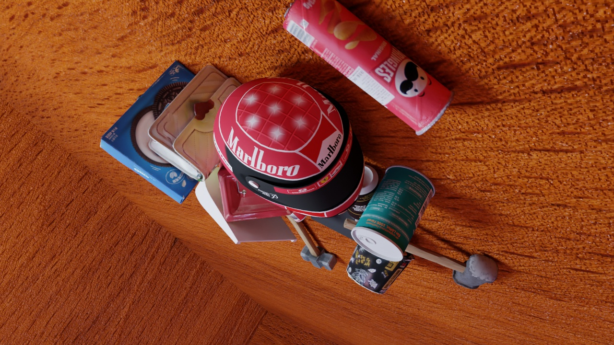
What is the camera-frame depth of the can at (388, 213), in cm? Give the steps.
Edge pixels: (415, 170), (373, 254)
Physical span parallel to the image plane ~ 17.2 cm
Apparent span = sqrt((415 - 373)**2 + (254 - 170)**2) = 94 px
Focal length ~ 440 px
Distance from the camera = focal length * physical span / apparent span = 440 * 17.2 / 94 = 80.5 cm
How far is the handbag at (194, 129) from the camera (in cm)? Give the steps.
Edge pixels: (233, 77), (171, 164)
Physical span parallel to the image plane ~ 20.9 cm
Apparent span = sqrt((233 - 171)**2 + (164 - 77)**2) = 107 px
Distance from the camera = focal length * physical span / apparent span = 440 * 20.9 / 107 = 85.9 cm
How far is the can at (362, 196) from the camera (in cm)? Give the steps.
Edge pixels: (373, 168), (354, 218)
Physical span parallel to the image plane ~ 10.9 cm
Apparent span = sqrt((373 - 354)**2 + (218 - 168)**2) = 53 px
Distance from the camera = focal length * physical span / apparent span = 440 * 10.9 / 53 = 90.5 cm
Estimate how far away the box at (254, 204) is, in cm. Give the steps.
Edge pixels: (220, 167), (288, 214)
Physical span parallel to the image plane ~ 19.1 cm
Apparent span = sqrt((288 - 220)**2 + (214 - 167)**2) = 83 px
Distance from the camera = focal length * physical span / apparent span = 440 * 19.1 / 83 = 101.3 cm
